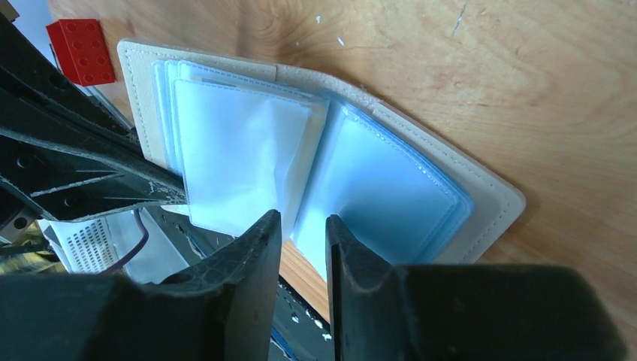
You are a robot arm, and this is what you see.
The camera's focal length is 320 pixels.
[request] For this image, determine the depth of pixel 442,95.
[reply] 10.3 centimeters
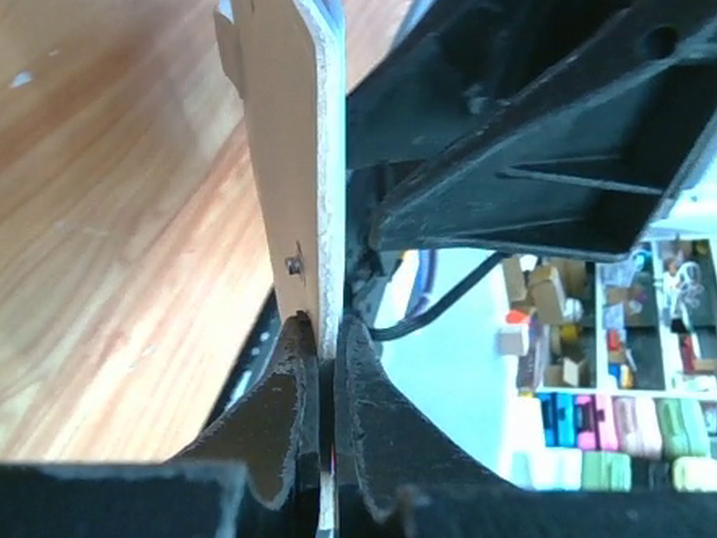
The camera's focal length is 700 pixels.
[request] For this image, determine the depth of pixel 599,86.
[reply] 16.8 centimeters
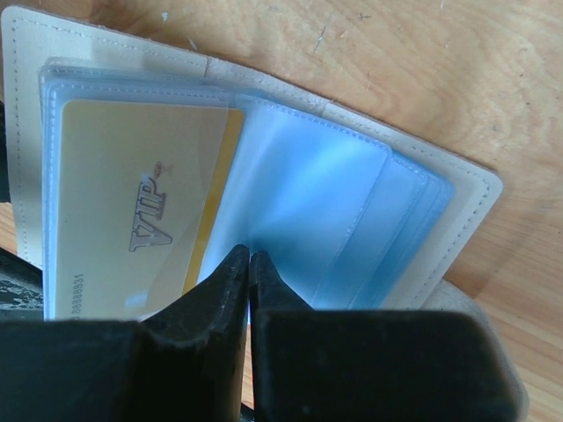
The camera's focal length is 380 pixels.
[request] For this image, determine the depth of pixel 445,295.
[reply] 13.3 centimeters
